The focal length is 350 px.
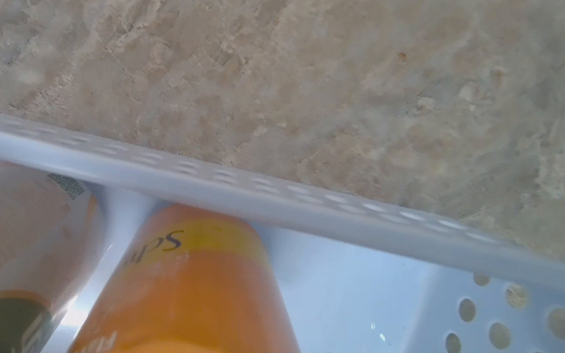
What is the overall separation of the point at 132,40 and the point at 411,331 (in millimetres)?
180

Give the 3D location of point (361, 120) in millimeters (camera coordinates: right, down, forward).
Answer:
(31, -23, 167)

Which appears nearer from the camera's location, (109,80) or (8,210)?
(8,210)

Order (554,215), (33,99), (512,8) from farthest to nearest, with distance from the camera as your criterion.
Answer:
1. (554,215)
2. (512,8)
3. (33,99)

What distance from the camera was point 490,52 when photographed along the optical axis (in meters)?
0.171

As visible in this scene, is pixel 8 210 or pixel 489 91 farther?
pixel 489 91

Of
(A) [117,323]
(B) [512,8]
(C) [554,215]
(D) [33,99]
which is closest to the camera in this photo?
(A) [117,323]

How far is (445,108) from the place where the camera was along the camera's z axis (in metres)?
0.173

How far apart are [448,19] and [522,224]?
0.297 ft

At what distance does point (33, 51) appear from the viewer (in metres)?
0.134

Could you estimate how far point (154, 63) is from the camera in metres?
0.145

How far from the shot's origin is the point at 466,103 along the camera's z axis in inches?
6.85

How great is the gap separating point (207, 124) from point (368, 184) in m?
0.076

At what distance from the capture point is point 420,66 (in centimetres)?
16.7

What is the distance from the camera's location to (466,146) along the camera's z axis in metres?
0.177

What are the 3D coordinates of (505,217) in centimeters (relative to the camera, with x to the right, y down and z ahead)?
(9.3, 1.7, 18.7)

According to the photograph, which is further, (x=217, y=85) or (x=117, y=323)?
(x=217, y=85)

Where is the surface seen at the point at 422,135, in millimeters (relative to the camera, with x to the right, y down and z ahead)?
(57, -16, 173)

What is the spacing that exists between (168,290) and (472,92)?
150 mm

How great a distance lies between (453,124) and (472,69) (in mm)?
22

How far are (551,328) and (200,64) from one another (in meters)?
0.147

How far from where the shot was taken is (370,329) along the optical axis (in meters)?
0.185

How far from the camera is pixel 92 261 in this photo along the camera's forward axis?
13.5 cm
